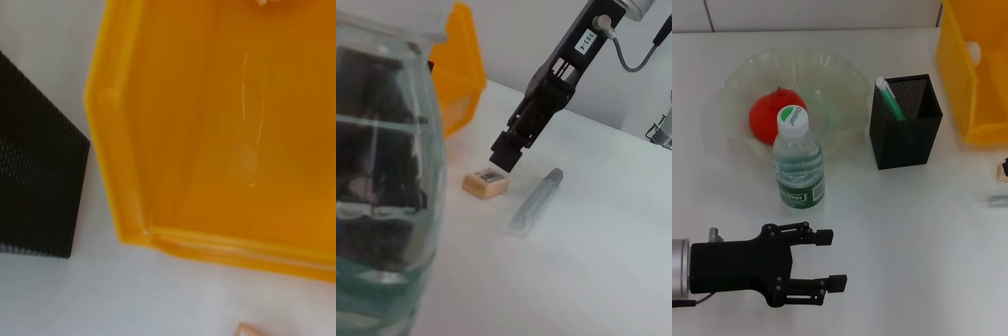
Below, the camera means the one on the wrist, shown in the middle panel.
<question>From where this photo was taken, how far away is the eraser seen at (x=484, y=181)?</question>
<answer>44.4 centimetres</answer>
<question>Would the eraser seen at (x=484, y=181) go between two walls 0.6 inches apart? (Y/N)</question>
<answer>N</answer>
